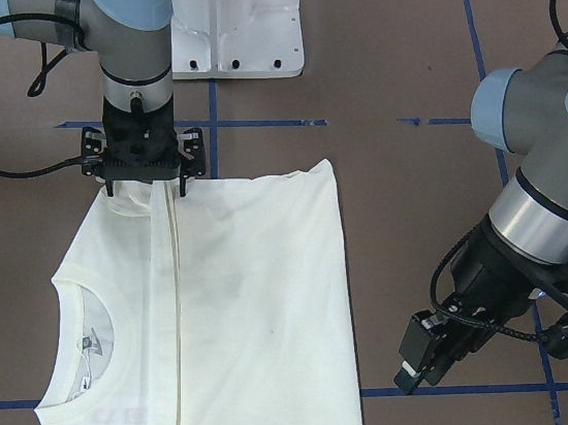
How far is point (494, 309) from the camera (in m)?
0.585
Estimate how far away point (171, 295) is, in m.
0.871
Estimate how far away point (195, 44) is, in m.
1.037
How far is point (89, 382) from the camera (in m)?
0.824
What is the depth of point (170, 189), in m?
0.918
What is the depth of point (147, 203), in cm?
92.1
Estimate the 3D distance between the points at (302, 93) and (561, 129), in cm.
56.6
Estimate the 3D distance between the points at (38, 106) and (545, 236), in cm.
73.6
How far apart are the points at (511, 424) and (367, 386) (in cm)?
17.5
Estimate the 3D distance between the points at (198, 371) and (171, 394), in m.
0.044
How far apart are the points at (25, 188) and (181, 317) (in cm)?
28.3
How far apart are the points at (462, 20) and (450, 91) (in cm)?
15.1
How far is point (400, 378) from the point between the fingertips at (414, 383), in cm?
3.2
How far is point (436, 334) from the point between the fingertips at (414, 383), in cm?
11.4
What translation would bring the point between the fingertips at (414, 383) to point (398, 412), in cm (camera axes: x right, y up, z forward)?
1.1, -5.0, 14.8
